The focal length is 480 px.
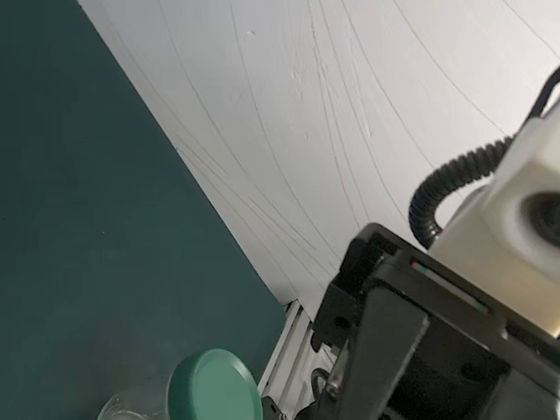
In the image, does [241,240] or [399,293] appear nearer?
[399,293]

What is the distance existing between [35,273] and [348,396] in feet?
1.15

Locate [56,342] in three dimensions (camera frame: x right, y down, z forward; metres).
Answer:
(-0.177, 0.101, 0.393)

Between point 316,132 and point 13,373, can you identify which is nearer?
point 13,373

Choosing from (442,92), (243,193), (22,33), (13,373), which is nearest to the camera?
(13,373)

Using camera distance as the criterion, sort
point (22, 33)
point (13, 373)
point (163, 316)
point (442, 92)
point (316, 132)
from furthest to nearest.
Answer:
point (316, 132) > point (442, 92) > point (22, 33) > point (163, 316) > point (13, 373)

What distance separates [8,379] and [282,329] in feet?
1.28

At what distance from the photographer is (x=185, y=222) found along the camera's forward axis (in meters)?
0.61

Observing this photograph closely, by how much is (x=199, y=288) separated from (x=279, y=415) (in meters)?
0.17

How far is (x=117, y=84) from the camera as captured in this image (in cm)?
63.2

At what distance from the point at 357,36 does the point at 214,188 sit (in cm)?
28.6

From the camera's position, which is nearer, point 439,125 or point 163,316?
point 163,316

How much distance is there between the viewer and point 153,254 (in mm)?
537

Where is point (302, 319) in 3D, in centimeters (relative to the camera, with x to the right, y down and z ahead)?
(3.8, 16.5, 74.6)

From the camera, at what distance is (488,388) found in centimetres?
14.0

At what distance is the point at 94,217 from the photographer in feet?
1.61

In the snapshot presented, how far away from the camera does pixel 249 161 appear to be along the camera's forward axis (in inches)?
28.09

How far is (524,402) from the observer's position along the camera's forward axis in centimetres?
13.0

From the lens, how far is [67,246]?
1.475ft

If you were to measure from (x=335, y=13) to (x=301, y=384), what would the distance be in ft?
1.51

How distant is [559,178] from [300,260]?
65.1 centimetres

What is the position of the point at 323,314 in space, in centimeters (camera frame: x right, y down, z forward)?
(1.8, 3.9, 18.6)

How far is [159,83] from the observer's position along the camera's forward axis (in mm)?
716
